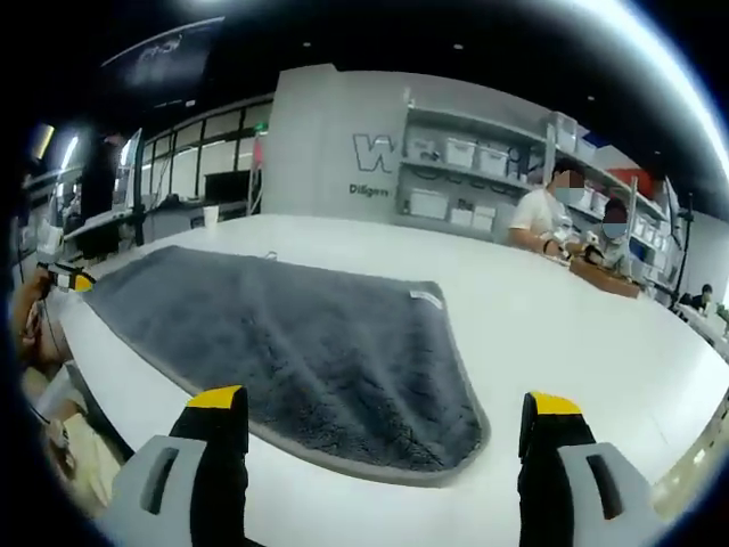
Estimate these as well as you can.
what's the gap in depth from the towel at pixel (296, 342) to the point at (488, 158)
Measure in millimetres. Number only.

1607

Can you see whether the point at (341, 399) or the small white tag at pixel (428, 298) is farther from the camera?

small white tag at pixel (428, 298)

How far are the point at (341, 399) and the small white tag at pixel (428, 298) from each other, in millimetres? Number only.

209

